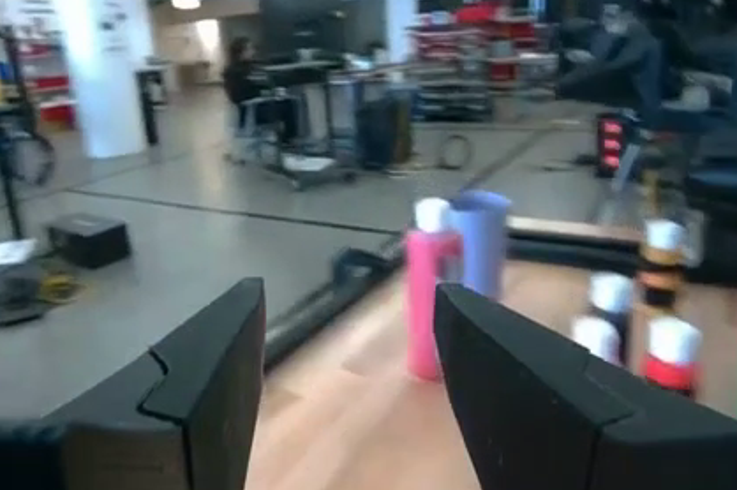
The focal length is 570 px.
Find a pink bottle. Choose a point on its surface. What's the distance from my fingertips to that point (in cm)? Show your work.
Where the fingertips would meet: pixel (352, 304), depth ~ 11.0 cm
Pink bottle: pixel (432, 245), depth ~ 48.9 cm
Ahead = object depth - fingertip depth = 48.9 - 11.0 = 37.9 cm
Right of the fingertips ~ 10.4 cm
Down from the fingertips ~ 1.6 cm
Distance = sqrt(ahead**2 + right**2 + down**2) = sqrt(37.9**2 + 10.4**2 + 1.6**2) = 39.3 cm
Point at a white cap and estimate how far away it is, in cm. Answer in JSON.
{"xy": [672, 334], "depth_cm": 38.4}
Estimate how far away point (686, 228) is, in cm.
66.0
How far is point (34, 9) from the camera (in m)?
5.01
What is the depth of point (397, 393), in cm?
45.9
